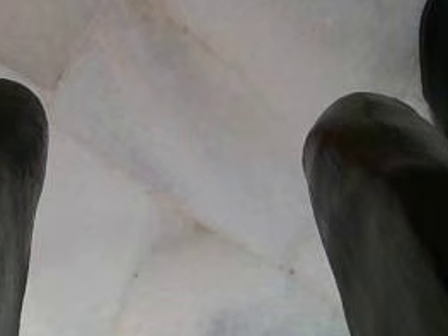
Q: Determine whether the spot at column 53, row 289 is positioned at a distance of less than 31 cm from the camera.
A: No.
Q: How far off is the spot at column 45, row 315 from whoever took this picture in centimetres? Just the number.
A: 71.6
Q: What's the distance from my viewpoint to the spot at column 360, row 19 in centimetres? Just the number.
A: 59.7
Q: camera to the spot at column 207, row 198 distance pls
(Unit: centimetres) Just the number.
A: 65.6
